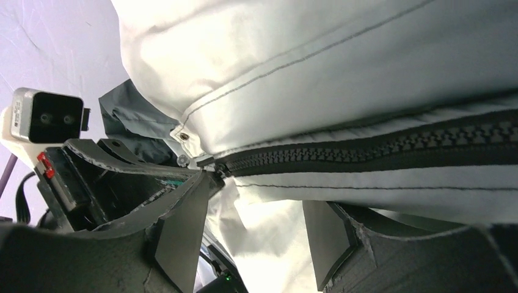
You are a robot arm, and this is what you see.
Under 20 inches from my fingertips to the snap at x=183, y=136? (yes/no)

yes

